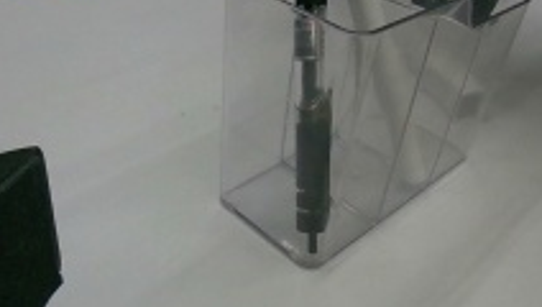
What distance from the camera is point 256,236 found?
9.16 inches

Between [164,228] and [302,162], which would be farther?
[164,228]

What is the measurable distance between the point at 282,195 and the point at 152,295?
0.062 m

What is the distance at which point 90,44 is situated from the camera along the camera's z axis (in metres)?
0.361

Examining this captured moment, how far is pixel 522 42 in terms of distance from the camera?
418 mm

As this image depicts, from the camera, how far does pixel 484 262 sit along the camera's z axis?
0.759 ft

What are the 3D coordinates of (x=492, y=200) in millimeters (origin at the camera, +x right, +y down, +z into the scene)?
(107, 23, 266)

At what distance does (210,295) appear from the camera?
20.5cm

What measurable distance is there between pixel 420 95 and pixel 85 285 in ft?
0.470

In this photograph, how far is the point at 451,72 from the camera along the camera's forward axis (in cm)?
21.6

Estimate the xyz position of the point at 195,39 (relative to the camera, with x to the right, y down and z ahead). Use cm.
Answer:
(-5.0, -7.6, 37.8)

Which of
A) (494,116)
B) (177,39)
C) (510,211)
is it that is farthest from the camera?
(177,39)

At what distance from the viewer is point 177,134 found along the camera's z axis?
11.36 inches

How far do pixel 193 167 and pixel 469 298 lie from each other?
0.448 ft

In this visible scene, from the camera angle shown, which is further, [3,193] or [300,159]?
[300,159]

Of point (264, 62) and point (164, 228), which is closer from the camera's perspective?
point (264, 62)

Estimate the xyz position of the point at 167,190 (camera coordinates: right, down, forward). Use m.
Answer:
(-0.047, 0.017, 0.252)

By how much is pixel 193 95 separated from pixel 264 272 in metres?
0.136

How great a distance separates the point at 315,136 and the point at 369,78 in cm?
2.8

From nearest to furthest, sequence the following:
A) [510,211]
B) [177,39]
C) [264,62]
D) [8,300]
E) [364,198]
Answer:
1. [8,300]
2. [264,62]
3. [364,198]
4. [510,211]
5. [177,39]

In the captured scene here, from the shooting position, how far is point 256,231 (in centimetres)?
23.4

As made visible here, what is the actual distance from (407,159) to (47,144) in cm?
17.1

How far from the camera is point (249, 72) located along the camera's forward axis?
198 millimetres
